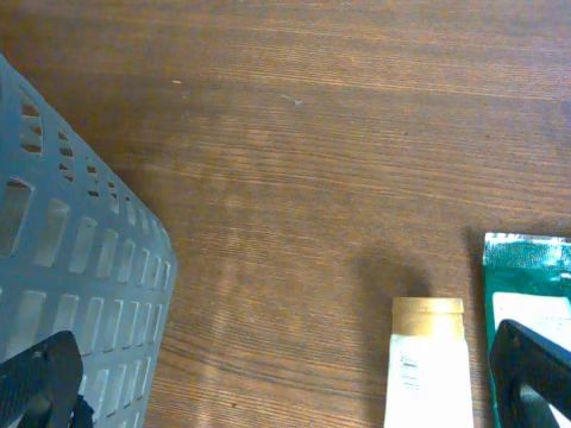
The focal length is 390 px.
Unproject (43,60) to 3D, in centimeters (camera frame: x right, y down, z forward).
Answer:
(-27.3, -17.4, 42.7)

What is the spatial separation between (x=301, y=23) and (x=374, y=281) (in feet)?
0.88

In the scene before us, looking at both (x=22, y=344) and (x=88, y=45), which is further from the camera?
(x=88, y=45)

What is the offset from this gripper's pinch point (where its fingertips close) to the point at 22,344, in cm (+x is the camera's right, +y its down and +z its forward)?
(-9.7, 1.6, 4.8)

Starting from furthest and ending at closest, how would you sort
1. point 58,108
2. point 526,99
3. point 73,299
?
point 58,108 → point 526,99 → point 73,299

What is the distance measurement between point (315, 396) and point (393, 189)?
17.9 cm

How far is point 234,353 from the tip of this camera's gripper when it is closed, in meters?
0.23

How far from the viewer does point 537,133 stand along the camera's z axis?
0.33m

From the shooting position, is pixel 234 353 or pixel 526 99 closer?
pixel 234 353

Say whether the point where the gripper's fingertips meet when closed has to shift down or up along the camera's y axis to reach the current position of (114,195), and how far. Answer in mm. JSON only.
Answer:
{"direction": "up", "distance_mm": 44}

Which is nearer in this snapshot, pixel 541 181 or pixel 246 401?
pixel 246 401

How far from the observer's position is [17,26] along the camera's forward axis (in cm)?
44.7

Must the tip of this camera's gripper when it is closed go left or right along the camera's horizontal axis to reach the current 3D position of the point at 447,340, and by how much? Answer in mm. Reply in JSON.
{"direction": "right", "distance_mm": 111}

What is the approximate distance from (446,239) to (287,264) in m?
0.13

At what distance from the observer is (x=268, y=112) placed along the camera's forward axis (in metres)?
0.37

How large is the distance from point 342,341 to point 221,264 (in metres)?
0.12

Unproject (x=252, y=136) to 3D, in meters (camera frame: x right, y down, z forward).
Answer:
(-0.031, -0.074, 0.366)

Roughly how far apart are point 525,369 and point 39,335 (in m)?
0.17

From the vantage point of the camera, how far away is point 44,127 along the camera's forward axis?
0.15m

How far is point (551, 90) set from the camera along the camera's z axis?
342 mm

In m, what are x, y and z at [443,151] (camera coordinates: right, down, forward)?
(0.137, -0.054, 0.338)

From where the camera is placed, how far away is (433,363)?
10.05 inches

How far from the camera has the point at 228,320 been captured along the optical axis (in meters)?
0.32

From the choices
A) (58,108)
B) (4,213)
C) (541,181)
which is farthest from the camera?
(58,108)

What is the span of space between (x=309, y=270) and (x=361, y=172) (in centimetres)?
9.7

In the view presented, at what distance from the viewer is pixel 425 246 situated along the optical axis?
1.039 ft

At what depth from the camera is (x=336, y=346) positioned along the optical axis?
0.30 meters
